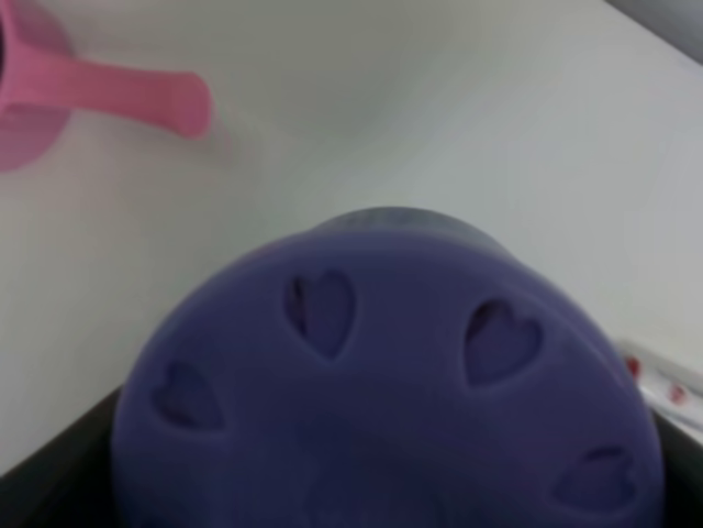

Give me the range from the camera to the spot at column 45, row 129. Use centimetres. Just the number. 26.8
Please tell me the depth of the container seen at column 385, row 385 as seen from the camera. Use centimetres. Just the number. 7.5
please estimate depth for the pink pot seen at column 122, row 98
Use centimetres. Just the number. 22.7
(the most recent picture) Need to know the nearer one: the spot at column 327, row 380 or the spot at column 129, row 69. spot at column 327, row 380
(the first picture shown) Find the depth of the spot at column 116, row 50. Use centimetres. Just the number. 28.5
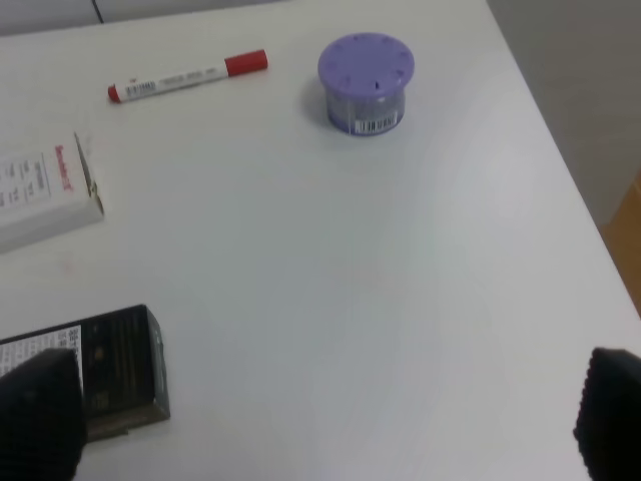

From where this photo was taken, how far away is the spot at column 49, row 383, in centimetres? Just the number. 10.3
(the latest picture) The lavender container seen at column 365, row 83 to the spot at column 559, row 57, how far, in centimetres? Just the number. 40.9
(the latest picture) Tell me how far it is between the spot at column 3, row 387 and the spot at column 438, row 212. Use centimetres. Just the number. 38.7
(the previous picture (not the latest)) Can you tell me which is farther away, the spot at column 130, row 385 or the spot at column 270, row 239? spot at column 270, row 239
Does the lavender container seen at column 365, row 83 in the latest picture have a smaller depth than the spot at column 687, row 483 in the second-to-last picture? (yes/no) no
